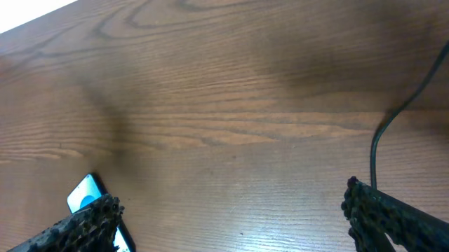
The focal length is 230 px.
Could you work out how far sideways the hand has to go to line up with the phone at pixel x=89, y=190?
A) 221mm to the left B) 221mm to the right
A)
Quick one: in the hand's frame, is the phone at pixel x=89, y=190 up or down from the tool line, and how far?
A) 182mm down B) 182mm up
A)
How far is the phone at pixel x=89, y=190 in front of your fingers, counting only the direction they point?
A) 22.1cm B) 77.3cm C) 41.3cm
A)
